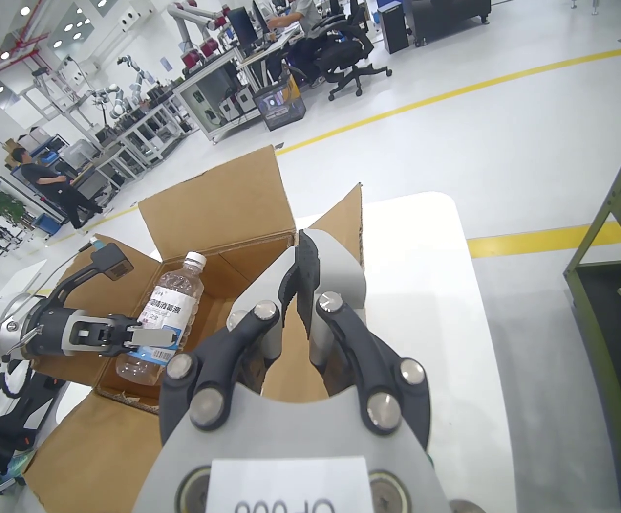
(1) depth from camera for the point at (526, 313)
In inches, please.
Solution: 31.1 inches.
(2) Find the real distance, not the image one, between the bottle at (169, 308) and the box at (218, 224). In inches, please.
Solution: 5.6 inches.
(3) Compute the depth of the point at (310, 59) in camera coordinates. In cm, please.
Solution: 267.7 centimetres.
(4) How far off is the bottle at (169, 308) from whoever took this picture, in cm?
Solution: 30.7 centimetres.
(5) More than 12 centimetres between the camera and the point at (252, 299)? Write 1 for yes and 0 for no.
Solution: 0
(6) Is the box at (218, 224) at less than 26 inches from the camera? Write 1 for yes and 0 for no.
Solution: 1
